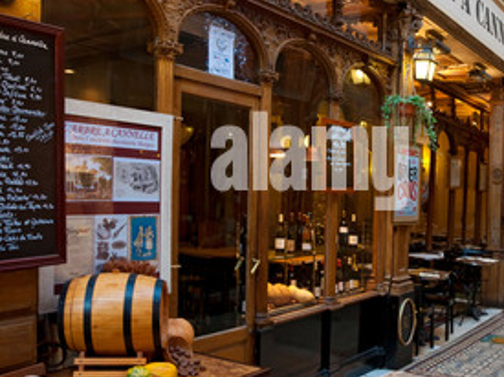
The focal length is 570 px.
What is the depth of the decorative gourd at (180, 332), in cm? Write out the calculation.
Endpoints: (180, 317), (180, 348)
Actual size ≈ 19.0 cm
Apparent size = 348 - 317 = 31 px
Distance = focal length * actual size / apparent size = 570 * 19.0 / 31 = 349.4 cm
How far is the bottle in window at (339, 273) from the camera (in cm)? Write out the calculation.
Endpoints: (338, 257), (340, 293)
Actual size ≈ 41.0 cm
Apparent size = sqrt((340 - 338)^2 + (293 - 257)^2) = 36 px
Distance = focal length * actual size / apparent size = 570 * 41.0 / 36 = 649.2 cm
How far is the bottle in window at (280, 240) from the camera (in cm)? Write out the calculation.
Endpoints: (282, 213), (279, 250)
Actual size ≈ 37.2 cm
Apparent size = sqrt((282 - 279)^2 + (250 - 213)^2) = 37 px
Distance = focal length * actual size / apparent size = 570 * 37.2 / 37 = 573.1 cm
